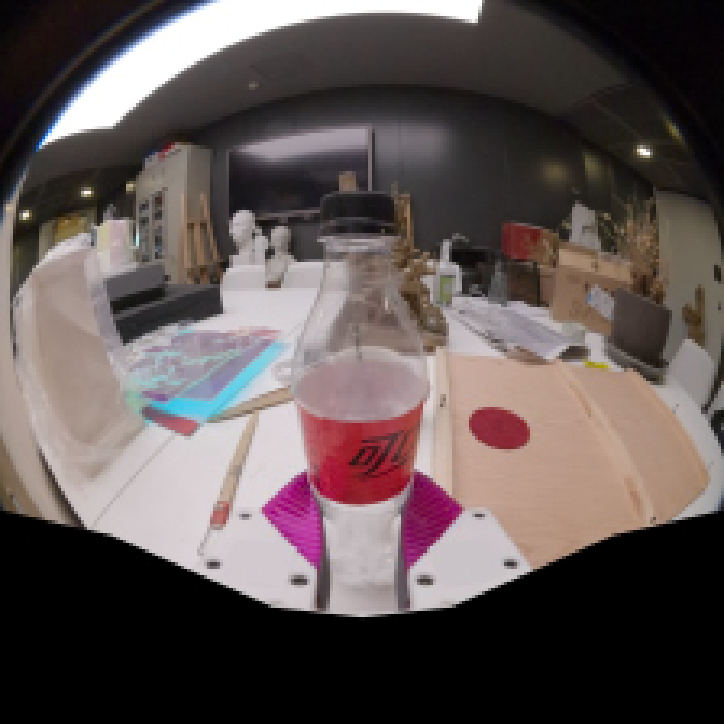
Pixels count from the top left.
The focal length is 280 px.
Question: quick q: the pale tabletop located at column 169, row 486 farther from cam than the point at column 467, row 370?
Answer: Nope

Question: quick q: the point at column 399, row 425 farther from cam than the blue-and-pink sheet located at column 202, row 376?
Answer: Nope

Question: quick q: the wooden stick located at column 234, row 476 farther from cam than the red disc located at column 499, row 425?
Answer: Nope

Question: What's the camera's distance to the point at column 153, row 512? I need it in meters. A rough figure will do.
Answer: 0.20 m

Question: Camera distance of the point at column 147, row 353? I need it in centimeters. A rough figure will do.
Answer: 49 cm

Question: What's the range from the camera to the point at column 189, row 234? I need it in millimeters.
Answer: 2206 mm

